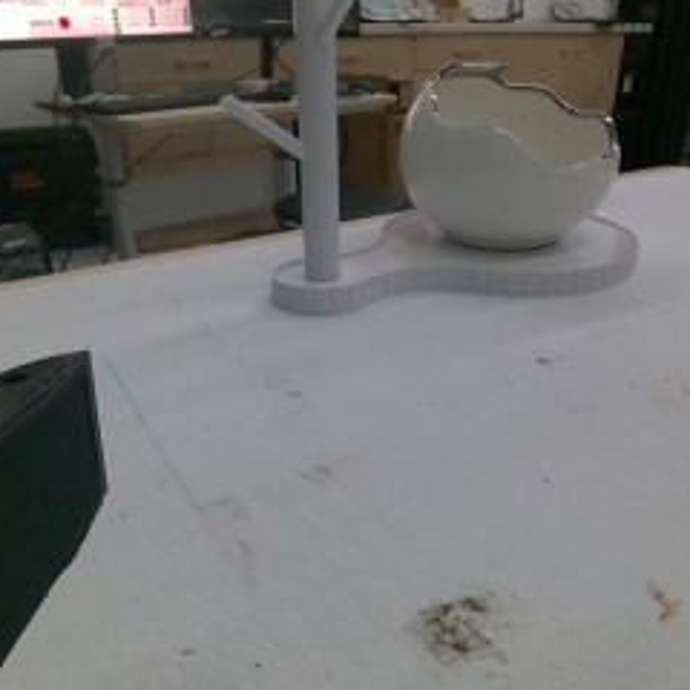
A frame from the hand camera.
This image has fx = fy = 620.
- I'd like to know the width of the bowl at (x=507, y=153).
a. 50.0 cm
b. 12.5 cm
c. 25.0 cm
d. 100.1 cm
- b
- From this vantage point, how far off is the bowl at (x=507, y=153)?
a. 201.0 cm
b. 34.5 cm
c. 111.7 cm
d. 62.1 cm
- b
